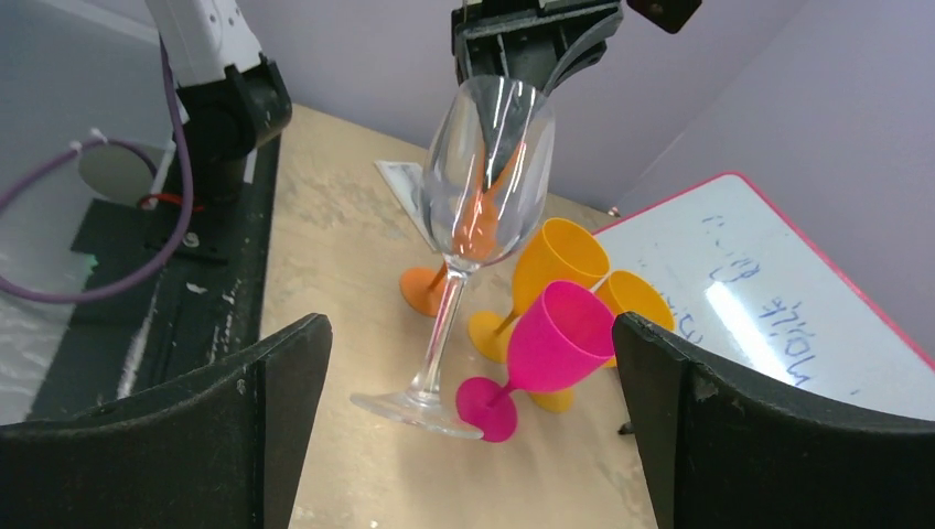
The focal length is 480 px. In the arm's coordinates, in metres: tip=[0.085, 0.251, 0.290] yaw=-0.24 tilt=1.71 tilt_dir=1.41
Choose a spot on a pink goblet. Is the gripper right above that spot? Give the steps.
Pink goblet: pixel (559, 347)
Going straight down, the gripper lands: below the image
Gap right in the image: about 0.149 m
Gap up in the image: about 0.144 m
Image right, in the arm's axes = (cos(yaw), sin(yaw)) = (cos(-0.24), sin(-0.24)) = (0.971, -0.238)
Image up, in the arm's axes = (-sin(yaw), cos(yaw)) = (0.238, 0.971)
Move = gap right * image right + gap up * image up = 0.149 * (0.971, -0.238) + 0.144 * (0.238, 0.971) = (0.179, 0.104) m
Target = tip + move = (0.085, 0.251) + (0.179, 0.104) = (0.264, 0.355) m
Distance to move = sqrt(0.179^2 + 0.104^2) = 0.207 m
Lined up (within 0.02 m)? 0.207 >= 0.02, so no
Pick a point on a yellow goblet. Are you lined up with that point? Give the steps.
Yellow goblet: pixel (550, 267)
Going straight down, the gripper lands: below the image
Gap right in the image: about 0.157 m
Gap up in the image: about 0.247 m
Image right, in the arm's axes = (cos(yaw), sin(yaw)) = (cos(-0.24), sin(-0.24)) = (0.971, -0.238)
Image up, in the arm's axes = (-sin(yaw), cos(yaw)) = (0.238, 0.971)
Move = gap right * image right + gap up * image up = 0.157 * (0.971, -0.238) + 0.247 * (0.238, 0.971) = (0.211, 0.202) m
Target = tip + move = (0.085, 0.251) + (0.211, 0.202) = (0.296, 0.453) m
Distance to move = sqrt(0.211^2 + 0.202^2) = 0.292 m
Lined up (within 0.02 m)? 0.292 >= 0.02, so no
